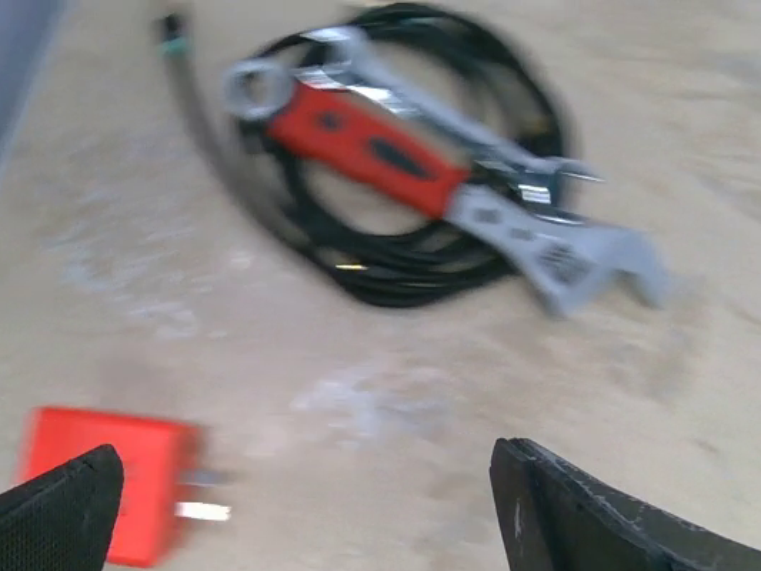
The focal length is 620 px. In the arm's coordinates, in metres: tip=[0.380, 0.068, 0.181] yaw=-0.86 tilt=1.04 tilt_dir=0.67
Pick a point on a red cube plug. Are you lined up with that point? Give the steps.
Red cube plug: at (147, 490)
Spot straight below the gripper: (308, 460)
Offset right in the image ~ -0.064 m
Offset up in the image ~ -0.013 m
Image right, in the arm's axes = (cos(yaw), sin(yaw)) = (cos(-0.86), sin(-0.86)) = (0.652, -0.758)
Image up, in the arm's axes = (-sin(yaw), cos(yaw)) = (0.758, 0.652)
Move = offset right * image right + offset up * image up = -0.064 * (0.652, -0.758) + (-0.013) * (0.758, 0.652) = (-0.052, 0.040) m
Goal = tip + move = (0.380, 0.068) + (-0.052, 0.040) = (0.328, 0.108) m
Length of the move = sqrt((-0.052)**2 + 0.040**2) = 0.066 m
Lined up (within 0.02 m)? 0.066 >= 0.02, so no
